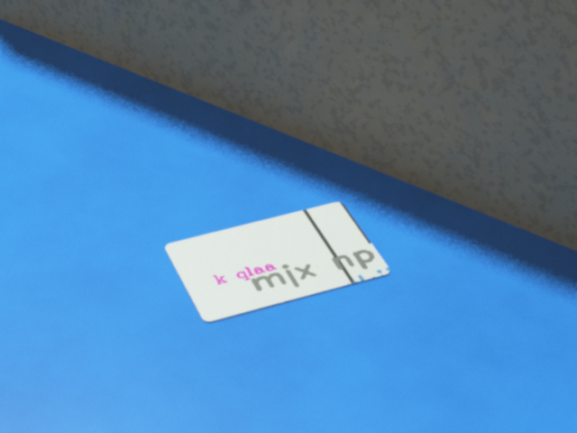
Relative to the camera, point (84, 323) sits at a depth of 23.1 inches.
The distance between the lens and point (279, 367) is 22.3 inches.
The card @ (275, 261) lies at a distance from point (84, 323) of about 3.5 inches.
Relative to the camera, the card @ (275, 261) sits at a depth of 24.3 inches.
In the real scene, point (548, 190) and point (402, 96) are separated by 3.1 inches, point to point.
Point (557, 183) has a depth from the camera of 24.1 inches.
